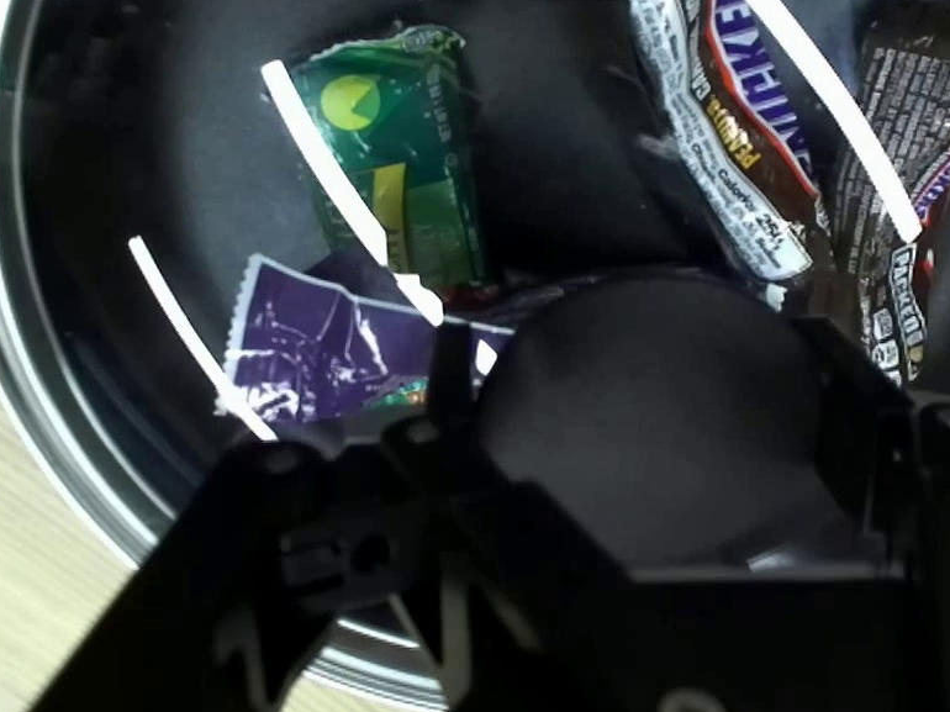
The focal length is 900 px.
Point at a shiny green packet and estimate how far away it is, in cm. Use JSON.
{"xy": [379, 84], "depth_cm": 22.0}
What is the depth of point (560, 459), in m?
0.143
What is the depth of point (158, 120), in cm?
24.6
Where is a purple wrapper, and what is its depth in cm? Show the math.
Pixel: (330, 347)
Opposite edges: (230, 326), (400, 386)
Size in pixels = √((400 - 230)² + (386 - 326)²) = 180 px
Real size ≈ 4.1 cm
Distance from the camera = focal length · real size / size in pixels = 900 · 4.1 / 180 = 20.5 cm
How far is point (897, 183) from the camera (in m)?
0.233
